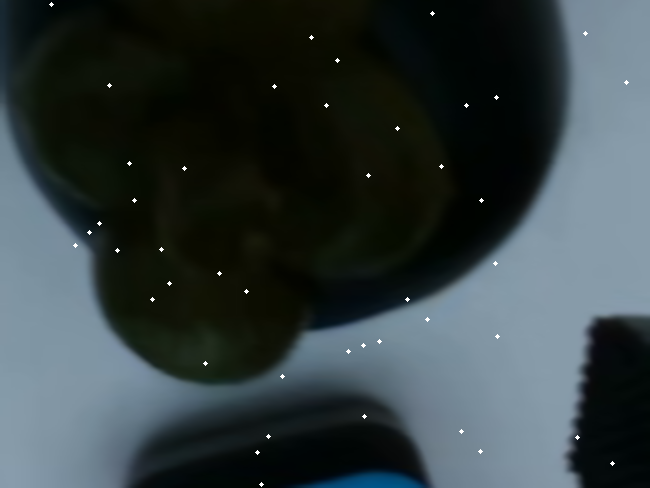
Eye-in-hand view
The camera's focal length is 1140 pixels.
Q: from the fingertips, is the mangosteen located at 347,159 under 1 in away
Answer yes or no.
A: no
